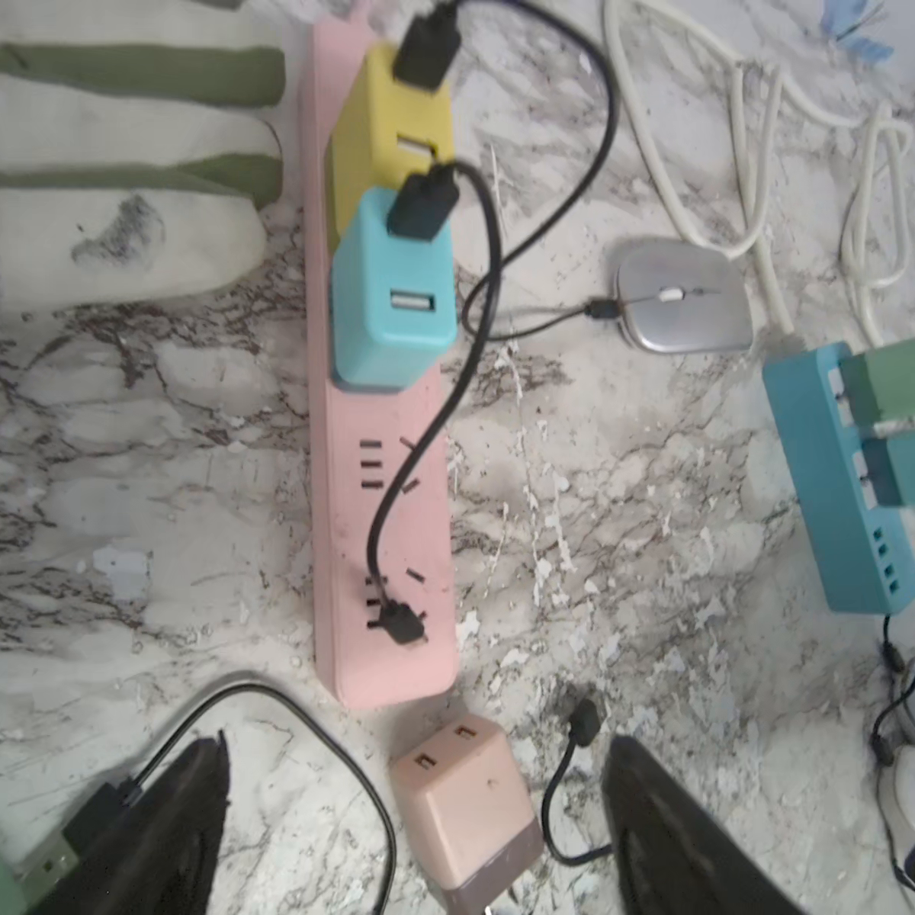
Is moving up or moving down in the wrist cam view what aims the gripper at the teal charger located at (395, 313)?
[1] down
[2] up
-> [2] up
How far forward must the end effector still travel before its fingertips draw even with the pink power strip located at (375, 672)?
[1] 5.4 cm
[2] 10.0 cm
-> [1] 5.4 cm
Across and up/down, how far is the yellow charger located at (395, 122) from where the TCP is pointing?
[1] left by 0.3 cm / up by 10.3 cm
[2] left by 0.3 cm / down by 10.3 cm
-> [1] left by 0.3 cm / up by 10.3 cm
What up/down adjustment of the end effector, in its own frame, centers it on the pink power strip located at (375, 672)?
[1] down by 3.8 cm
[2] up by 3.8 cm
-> [1] down by 3.8 cm
